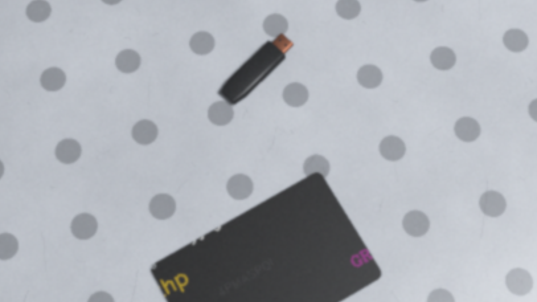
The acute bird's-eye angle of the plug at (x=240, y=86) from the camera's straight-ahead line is 40 degrees.
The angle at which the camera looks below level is 74 degrees.
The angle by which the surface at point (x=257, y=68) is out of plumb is 89 degrees.
